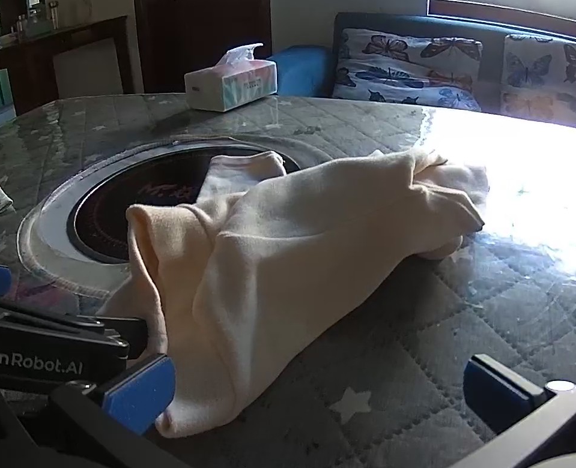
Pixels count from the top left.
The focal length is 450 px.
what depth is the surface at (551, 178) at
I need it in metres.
The surface at (551, 178) sits about 0.412 m away.

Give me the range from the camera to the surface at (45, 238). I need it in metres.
Its depth is about 0.365 m.

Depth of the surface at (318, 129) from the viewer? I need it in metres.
0.548 m.

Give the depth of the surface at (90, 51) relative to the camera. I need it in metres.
Estimated at 2.500 m.

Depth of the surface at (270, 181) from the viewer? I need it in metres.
I'd say 0.276 m.

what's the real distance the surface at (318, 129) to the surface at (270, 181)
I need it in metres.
I'd say 0.293 m.

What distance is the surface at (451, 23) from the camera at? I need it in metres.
I'd say 1.690 m.

